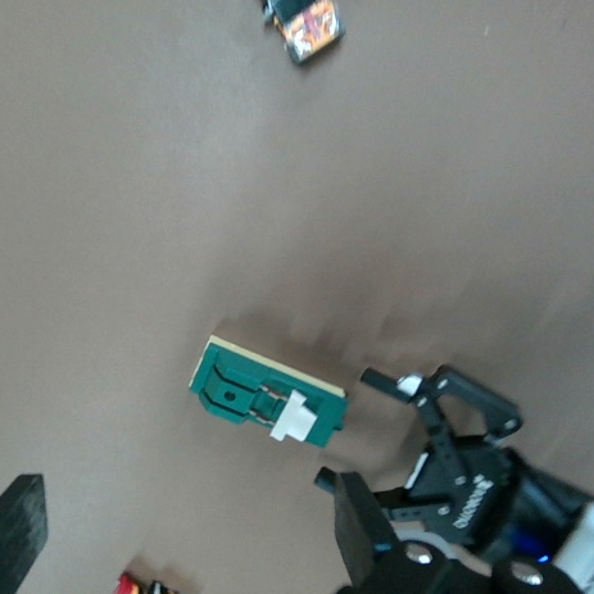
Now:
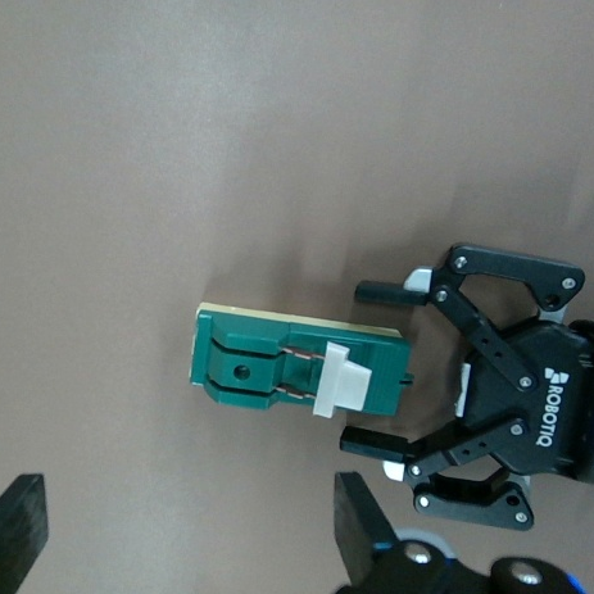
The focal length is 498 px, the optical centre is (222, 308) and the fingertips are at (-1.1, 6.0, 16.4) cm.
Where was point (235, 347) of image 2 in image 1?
[230, 378]
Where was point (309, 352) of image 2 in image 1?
[279, 393]
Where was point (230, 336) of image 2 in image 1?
[228, 370]
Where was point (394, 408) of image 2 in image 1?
[324, 444]
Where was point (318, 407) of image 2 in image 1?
[274, 432]
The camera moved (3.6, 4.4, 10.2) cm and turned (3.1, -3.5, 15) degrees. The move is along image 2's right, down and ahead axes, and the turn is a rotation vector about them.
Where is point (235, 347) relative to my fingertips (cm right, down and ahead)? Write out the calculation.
In image 1: (230, 378)
Lens distortion: small
Without the rotation = (230, 378) rotated by (-3.1, 3.5, -15) degrees = (282, 397)
Parallax in y = 397 − 347 = 50 px
Pixels from centre = 397 − 308 = 89 px
Depth = (focal length × move down − pixels from centre × move ahead) / parallax = (498 × 4.4 − 89 × 10.2) / 50 = (2191.2 − 907.8) / 50 = 1283.4 / 50 = 25.7 cm
Right of the camera = (x − centre x) × depth / focal length = (235 − 222) × 25.7 / 498 = 0.7 cm
Down from the camera = (y − centre y) × depth / focal length = (347 − 308) × 25.7 / 498 = 2.0 cm
From the fingertips = (right, down, depth) − fingertips = (0.7, 2.0, 25.7) − (-1.1, 6.0, 16.4) = (1.8, -4.0, 9.3) cm
Between the fingers? no
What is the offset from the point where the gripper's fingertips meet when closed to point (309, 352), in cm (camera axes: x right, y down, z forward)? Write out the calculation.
In image 1: (279, 393)
Lens distortion: small
Without the rotation = (279, 393) rotated by (-3.1, 3.5, -15) degrees = (335, 400)
Parallax in y = 400 − 352 = 48 px
Pixels from centre = 400 − 308 = 92 px
Depth = (focal length × move down − pixels from centre × move ahead) / parallax = (498 × 4.4 − 92 × 10.2) / 48 = (2191.2 − 938.4) / 48 = 1252.8 / 48 = 26.1 cm
Right of the camera = (x − centre x) × depth / focal length = (309 − 222) × 26.1 / 498 = 4.6 cm
Down from the camera = (y − centre y) × depth / focal length = (352 − 308) × 26.1 / 498 = 2.3 cm
From the fingertips = (right, down, depth) − fingertips = (4.6, 2.3, 26.1) − (-1.1, 6.0, 16.4) = (5.7, -3.7, 9.7) cm
Between the fingers? no
